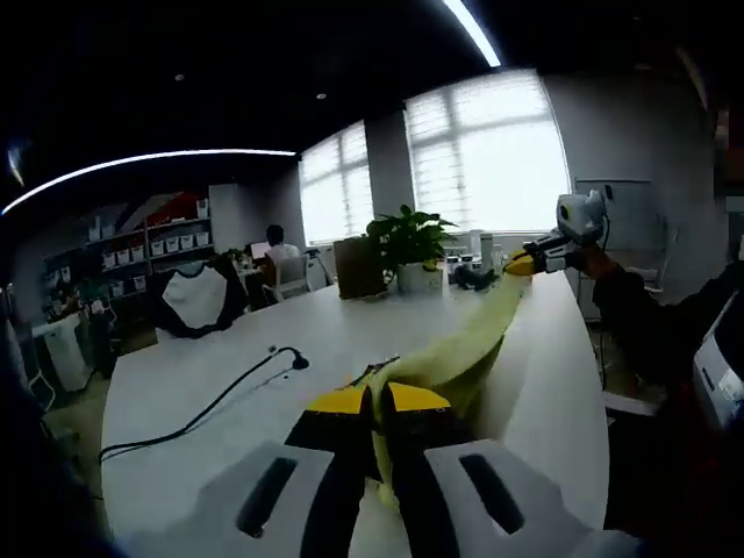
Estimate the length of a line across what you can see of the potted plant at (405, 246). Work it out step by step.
Physical size ≈ 31.5 cm
Endpoints: (398, 285), (412, 212)
Size in the image = √((412 - 398)² + (285 - 212)²) = 74 px
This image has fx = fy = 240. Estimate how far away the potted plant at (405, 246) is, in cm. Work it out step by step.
Distance from the camera = focal length × physical size / size in the image = 240 × 31.5 / 74 = 102.2 cm
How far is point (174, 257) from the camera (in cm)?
336.1
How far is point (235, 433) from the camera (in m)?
0.28
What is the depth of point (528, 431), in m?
0.24
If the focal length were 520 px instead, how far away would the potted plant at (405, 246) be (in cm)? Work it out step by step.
Distance from the camera = focal length × physical size / size in the image = 520 × 31.5 / 74 = 221.4 cm
